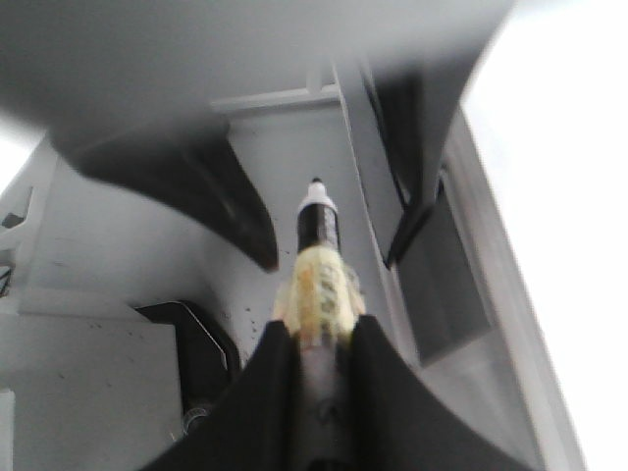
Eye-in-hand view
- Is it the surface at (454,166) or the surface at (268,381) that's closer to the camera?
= surface at (268,381)
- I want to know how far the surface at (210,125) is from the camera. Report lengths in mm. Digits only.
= 107
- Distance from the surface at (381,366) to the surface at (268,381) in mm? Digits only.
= 21
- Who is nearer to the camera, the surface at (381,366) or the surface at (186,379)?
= surface at (381,366)
